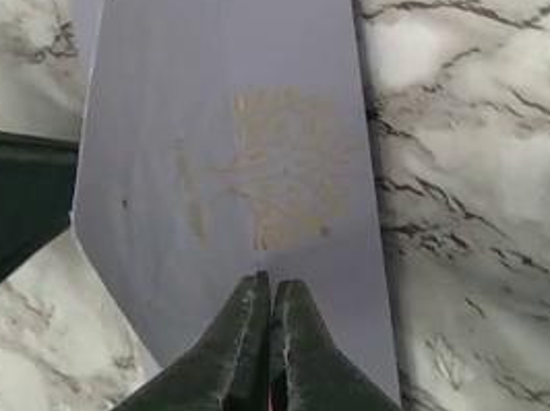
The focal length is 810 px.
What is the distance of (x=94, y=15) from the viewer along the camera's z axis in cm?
22.4

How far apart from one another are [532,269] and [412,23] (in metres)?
0.049

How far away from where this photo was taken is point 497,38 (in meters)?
0.134

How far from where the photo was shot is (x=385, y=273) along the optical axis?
164 mm

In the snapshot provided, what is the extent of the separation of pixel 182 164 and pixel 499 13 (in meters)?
0.068

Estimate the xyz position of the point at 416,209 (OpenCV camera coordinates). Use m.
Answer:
(0.028, 0.001, 0.158)

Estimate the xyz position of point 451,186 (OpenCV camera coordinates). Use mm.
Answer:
(33, -4, 150)

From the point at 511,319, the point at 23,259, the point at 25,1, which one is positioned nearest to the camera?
the point at 511,319

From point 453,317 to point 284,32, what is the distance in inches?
2.54

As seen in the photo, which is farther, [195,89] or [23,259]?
[23,259]

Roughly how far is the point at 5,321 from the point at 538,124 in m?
0.269

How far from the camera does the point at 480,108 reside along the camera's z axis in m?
0.141

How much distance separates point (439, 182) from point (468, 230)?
0.010 metres

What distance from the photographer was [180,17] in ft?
0.516

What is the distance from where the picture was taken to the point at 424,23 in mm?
145

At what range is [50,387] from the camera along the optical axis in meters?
0.328

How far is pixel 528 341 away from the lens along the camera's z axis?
0.484 ft

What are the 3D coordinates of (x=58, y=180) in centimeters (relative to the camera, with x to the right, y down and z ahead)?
(-6.0, -0.7, 22.7)

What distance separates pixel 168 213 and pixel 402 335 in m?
0.055

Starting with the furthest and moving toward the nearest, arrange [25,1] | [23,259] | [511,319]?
[25,1]
[23,259]
[511,319]

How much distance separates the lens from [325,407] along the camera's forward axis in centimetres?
8.6
